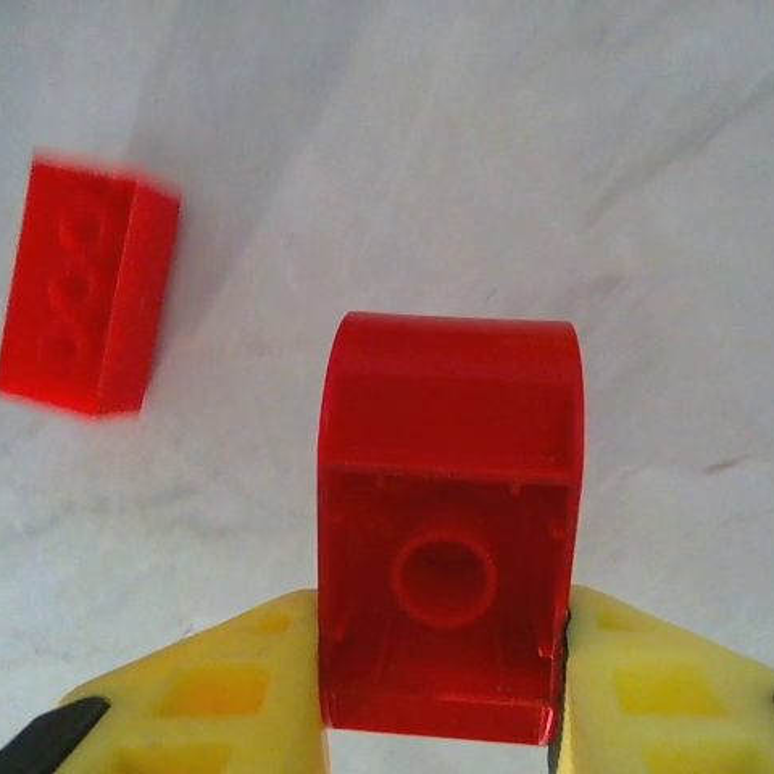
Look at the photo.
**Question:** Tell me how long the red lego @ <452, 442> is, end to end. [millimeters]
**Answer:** That's around 53 millimeters.

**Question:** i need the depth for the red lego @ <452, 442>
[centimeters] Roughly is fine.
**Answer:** The depth is 8 centimeters.

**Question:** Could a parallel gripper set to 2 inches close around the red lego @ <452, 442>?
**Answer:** Yes

